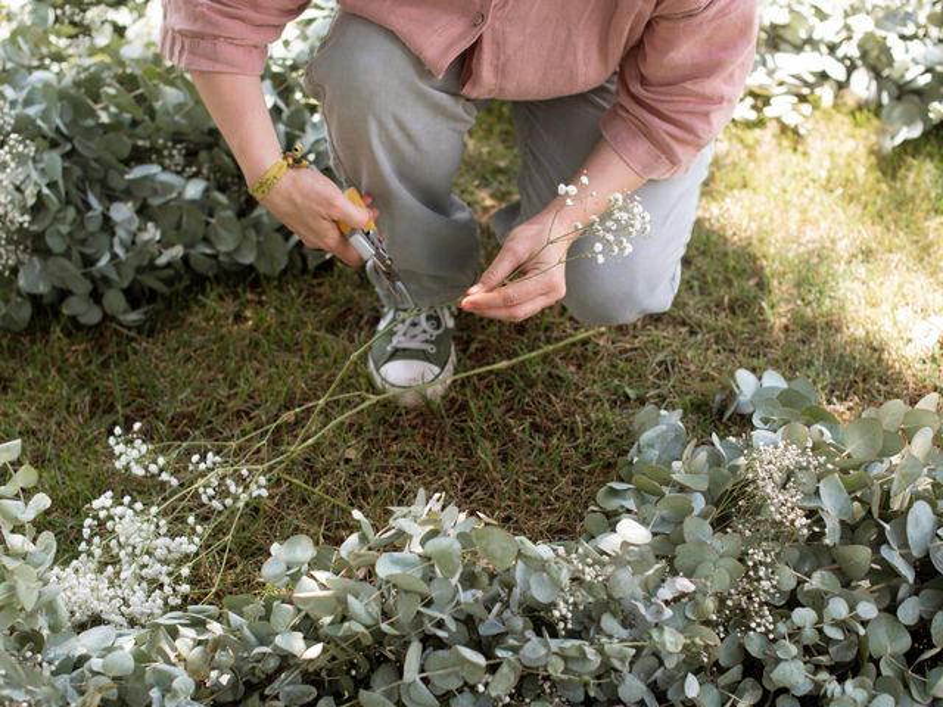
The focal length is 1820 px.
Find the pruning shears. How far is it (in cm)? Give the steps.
Location: (376, 259)
Edge pixels: (344, 193), (401, 308)
Size in the image = √((401 − 344)² + (308 − 193)²) = 128 px
Physical size ≈ 20.1 cm
Depth = focal length × physical size ÷ size in the image = 1820 × 20.1 ÷ 128 = 285.8 cm
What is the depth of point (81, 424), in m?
3.08
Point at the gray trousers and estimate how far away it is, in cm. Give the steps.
Location: (425, 161)
Edge pixels: (304, 81), (678, 279)
Size in the image = √((678 − 304)² + (279 − 81)²) = 423 px
Physical size ≈ 67.9 cm
Depth = focal length × physical size ÷ size in the image = 1820 × 67.9 ÷ 423 = 292.1 cm
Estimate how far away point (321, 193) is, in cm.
269.5
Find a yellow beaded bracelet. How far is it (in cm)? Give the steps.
Location: (277, 171)
Edge pixels: (252, 195), (301, 149)
Size in the image = √((301 − 252)² + (195 − 149)²) = 67 px
Physical size ≈ 9.9 cm
Depth = focal length × physical size ÷ size in the image = 1820 × 9.9 ÷ 67 = 268.9 cm
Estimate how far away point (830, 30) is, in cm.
367.0
